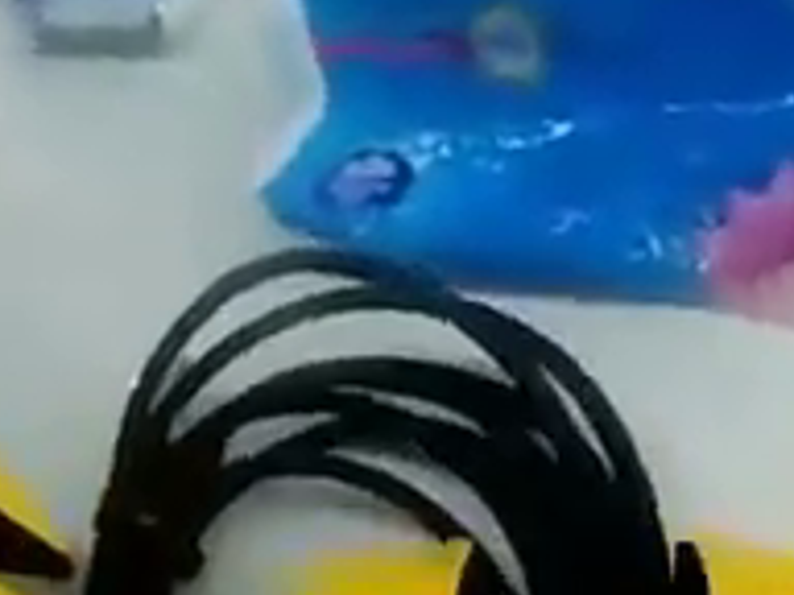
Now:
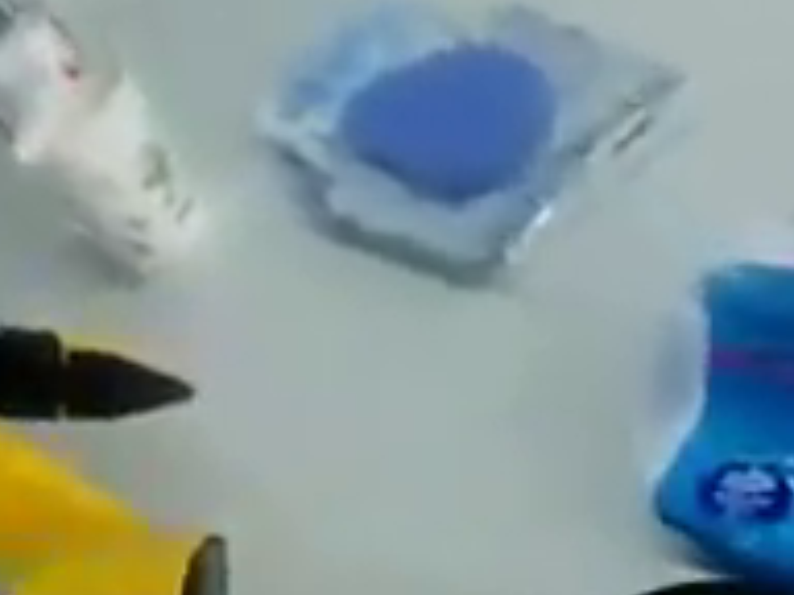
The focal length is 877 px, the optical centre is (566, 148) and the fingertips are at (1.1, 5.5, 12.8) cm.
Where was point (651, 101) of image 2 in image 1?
out of view
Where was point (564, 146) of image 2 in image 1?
out of view
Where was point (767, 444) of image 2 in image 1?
[387, 128]
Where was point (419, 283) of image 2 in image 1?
[109, 67]
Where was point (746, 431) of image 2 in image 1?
[365, 119]
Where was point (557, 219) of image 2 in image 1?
out of view
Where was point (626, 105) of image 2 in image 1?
out of view
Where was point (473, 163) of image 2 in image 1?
out of view
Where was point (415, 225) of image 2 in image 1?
[103, 13]
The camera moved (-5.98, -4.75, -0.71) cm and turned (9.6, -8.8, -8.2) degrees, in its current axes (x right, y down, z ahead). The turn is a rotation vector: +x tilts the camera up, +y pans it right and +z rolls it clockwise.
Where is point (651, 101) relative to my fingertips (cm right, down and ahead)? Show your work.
In image 1: out of view, so can't triangulate
Depth by eye ≈ 30.5 cm
Right of the camera = (x - centre x) * depth / focal length = (651 - 566) * 30.5 / 877 = 3.0 cm
Down from the camera = (y - centre y) * depth / focal length = (101 - 148) * 30.5 / 877 = -1.6 cm
From the fingertips = (right, down, depth) - fingertips = (3.0, -1.6, 30.5) - (1.1, 5.5, 12.8) = (1.9, -7.1, 17.7) cm
Between the fingers? no
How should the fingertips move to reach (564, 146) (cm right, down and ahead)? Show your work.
In image 1: out of view, so can't triangulate
Depth by eye ≈ 31.3 cm
Right of the camera = (x - centre x) * depth / focal length = (564 - 566) * 31.3 / 877 = -0.1 cm
Down from the camera = (y - centre y) * depth / focal length = (146 - 148) * 31.3 / 877 = -0.1 cm
From the fingertips = (right, down, depth) - fingertips = (-0.1, -0.1, 31.3) - (1.1, 5.5, 12.8) = (-1.2, -5.6, 18.5) cm
Between the fingers? no
